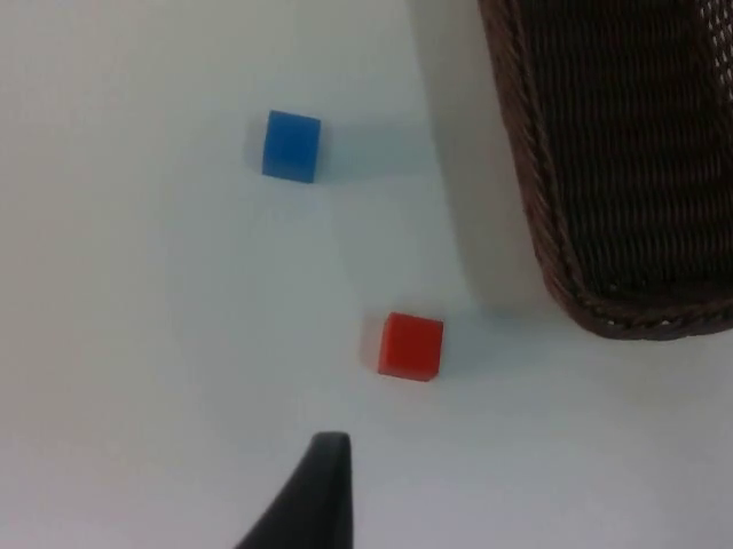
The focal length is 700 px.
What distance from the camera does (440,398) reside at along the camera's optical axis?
391 millimetres

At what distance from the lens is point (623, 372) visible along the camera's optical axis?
0.41m

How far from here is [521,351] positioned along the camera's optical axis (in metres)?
0.41

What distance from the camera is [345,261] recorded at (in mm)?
403

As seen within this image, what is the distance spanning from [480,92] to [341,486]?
362 mm

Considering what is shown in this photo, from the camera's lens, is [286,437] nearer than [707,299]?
Yes

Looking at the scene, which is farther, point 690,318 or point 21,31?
point 21,31

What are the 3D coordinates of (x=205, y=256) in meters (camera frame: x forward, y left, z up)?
(0.390, 0.092, 0.017)

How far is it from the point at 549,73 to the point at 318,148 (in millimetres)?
156

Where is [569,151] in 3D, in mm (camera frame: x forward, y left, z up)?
(437, -123, 84)

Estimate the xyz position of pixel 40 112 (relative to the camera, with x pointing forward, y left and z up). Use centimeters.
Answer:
(39.7, 18.5, 9.8)

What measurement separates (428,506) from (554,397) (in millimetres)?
95

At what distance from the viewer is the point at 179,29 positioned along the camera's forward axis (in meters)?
0.43

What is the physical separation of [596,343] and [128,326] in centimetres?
26.4

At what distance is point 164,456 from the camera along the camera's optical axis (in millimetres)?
358

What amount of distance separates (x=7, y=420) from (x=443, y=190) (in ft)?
0.88

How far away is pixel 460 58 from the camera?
0.45m

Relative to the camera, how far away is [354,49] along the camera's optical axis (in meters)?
0.44

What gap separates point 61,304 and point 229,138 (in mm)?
131

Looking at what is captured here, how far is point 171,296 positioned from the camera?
0.38 metres
